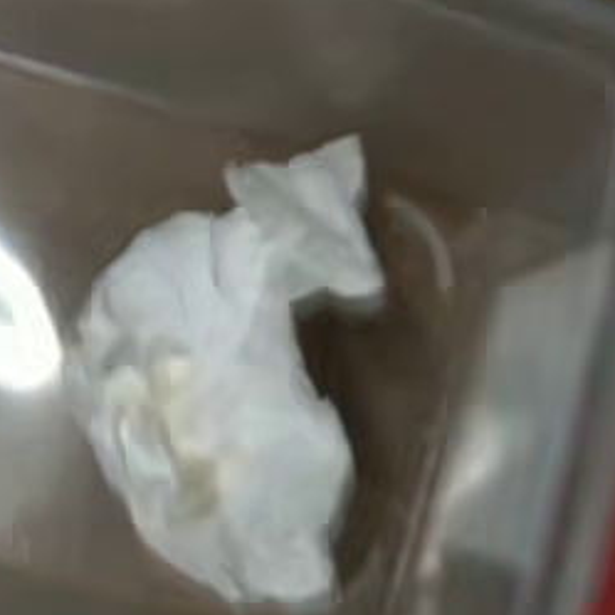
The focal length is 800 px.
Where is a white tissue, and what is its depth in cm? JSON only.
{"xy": [218, 440], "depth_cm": 19.7}
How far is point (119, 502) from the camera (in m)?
0.248
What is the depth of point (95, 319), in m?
0.201
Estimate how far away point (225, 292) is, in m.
0.199
